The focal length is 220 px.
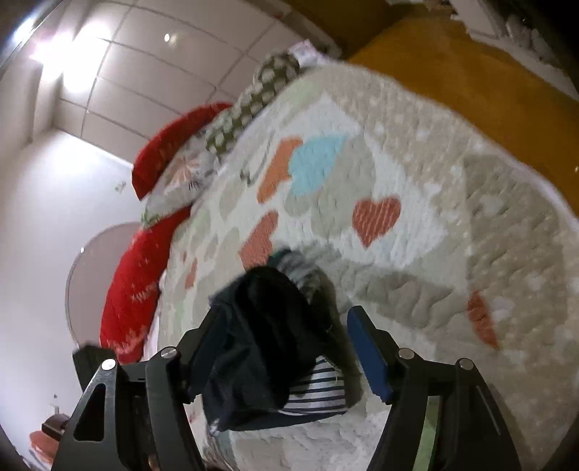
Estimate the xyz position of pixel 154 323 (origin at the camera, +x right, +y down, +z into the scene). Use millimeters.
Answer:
(-551, 311, 783)

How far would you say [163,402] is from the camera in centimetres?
4.8

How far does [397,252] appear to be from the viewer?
13.8 centimetres

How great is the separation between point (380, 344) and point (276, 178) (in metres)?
0.275

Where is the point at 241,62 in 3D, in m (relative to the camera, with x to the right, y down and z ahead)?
(-0.380, -1.604, 1.384)

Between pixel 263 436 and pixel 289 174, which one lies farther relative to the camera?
pixel 289 174

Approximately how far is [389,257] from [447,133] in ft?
0.401

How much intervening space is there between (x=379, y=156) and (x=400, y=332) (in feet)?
0.483

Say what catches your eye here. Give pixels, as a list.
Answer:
- pants (264, 347)

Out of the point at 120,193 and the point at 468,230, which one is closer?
the point at 468,230

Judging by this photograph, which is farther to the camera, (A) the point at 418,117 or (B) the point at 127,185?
(B) the point at 127,185

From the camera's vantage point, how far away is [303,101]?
1.121 feet

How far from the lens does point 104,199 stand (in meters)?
1.609

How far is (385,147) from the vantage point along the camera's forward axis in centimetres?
17.3

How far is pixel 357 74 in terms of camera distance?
27.0 centimetres

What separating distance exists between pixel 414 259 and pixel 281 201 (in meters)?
0.187

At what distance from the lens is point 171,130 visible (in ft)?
2.453

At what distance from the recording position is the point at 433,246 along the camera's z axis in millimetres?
118
